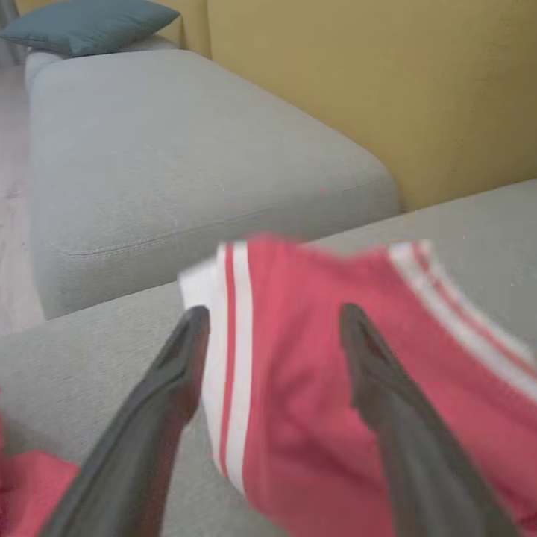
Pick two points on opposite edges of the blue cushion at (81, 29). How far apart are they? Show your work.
True size ≈ 58.0 cm
Edges: (1, 29), (161, 29)
Size in the image = 161 − 1 = 160 px
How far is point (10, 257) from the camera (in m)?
0.942
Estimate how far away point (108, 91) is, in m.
0.814
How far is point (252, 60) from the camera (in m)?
1.016
